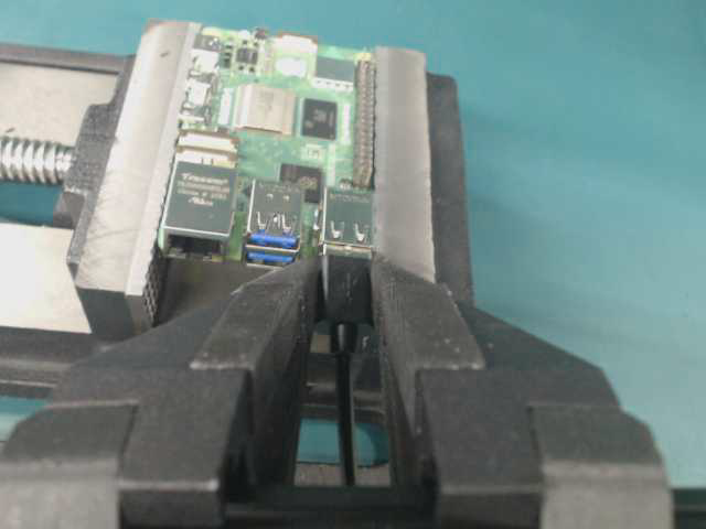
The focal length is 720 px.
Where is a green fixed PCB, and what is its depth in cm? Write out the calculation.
Position in the image: (273, 151)
Opposite edges: (178, 139), (372, 157)
Size in the image = sqrt((372 - 178)**2 + (157 - 139)**2) = 195 px
Real size ~ 5.5 cm
Depth = focal length * real size / size in the image = 720 * 5.5 / 195 = 20.3 cm
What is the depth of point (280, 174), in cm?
20.0
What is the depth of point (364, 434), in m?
0.218
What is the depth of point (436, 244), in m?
0.209
